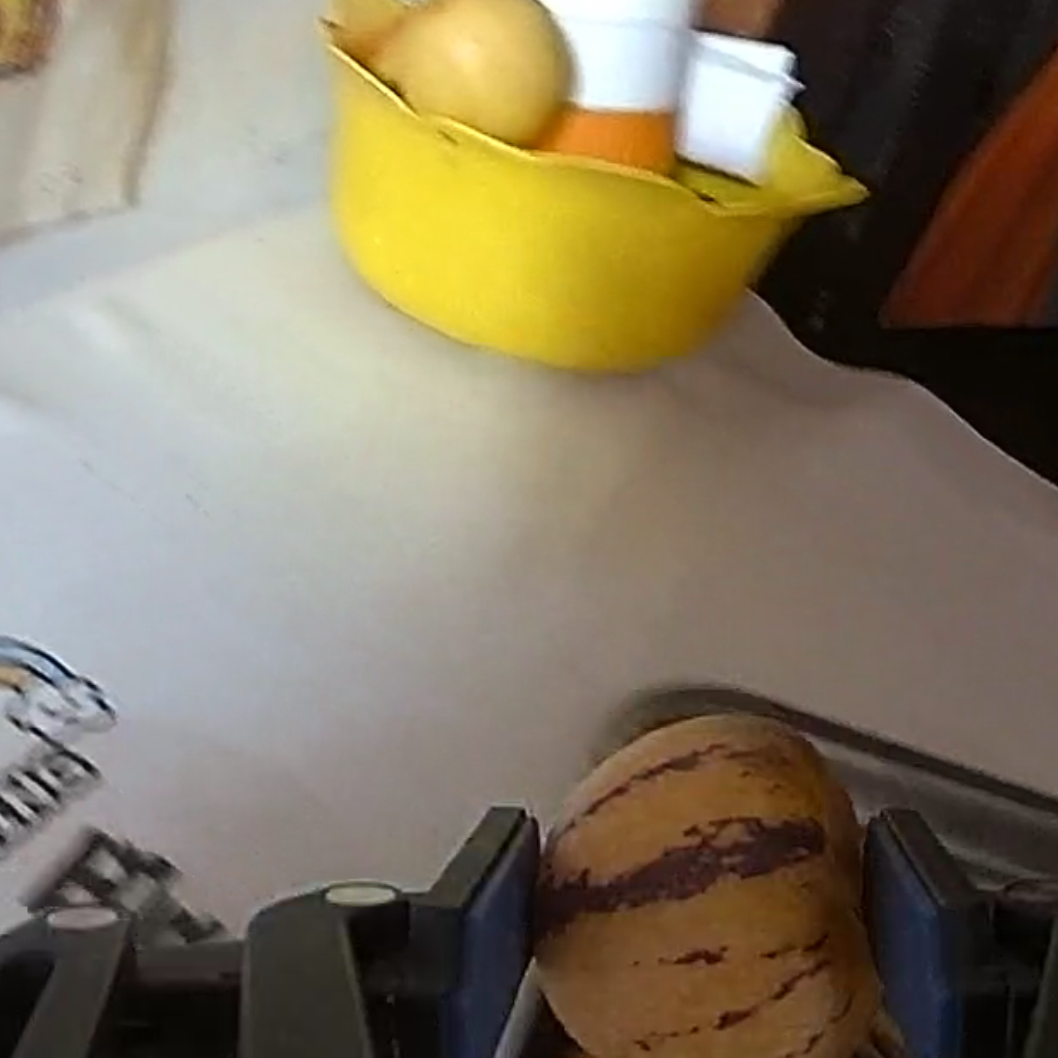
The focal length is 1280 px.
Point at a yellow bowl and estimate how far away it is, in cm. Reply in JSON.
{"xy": [578, 265], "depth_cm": 42.3}
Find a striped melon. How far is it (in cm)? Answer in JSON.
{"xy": [702, 957], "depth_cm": 12.7}
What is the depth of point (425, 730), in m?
0.30
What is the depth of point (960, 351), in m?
1.03
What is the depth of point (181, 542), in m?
0.33
